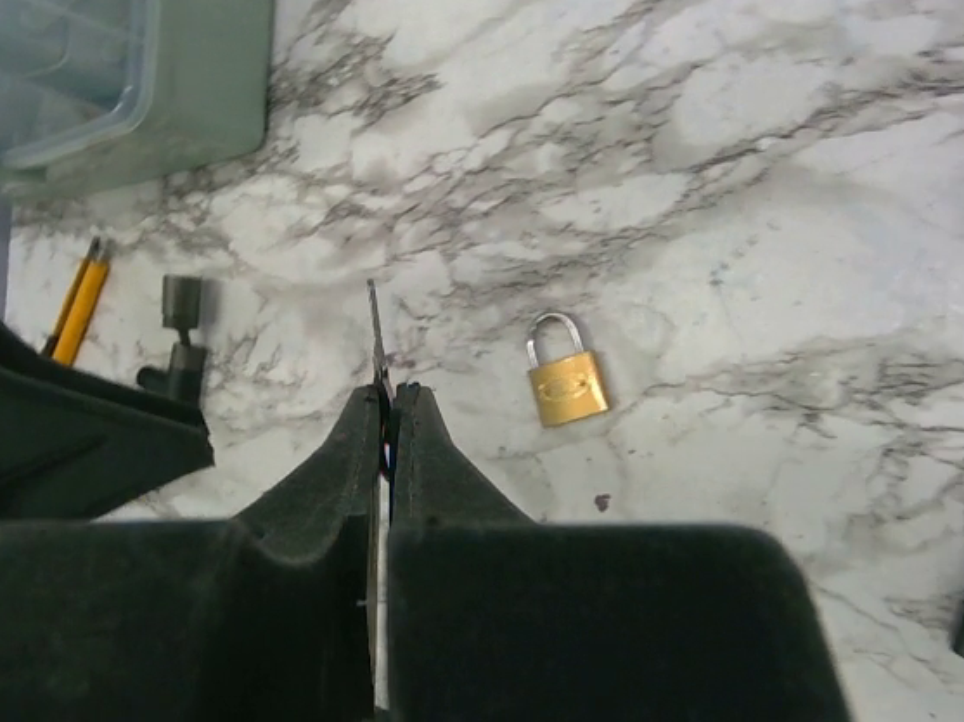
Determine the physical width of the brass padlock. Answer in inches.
Best guess: 1.4 in.
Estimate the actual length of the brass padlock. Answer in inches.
close to 2.4 in
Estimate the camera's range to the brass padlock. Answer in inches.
Approximately 13.4 in.
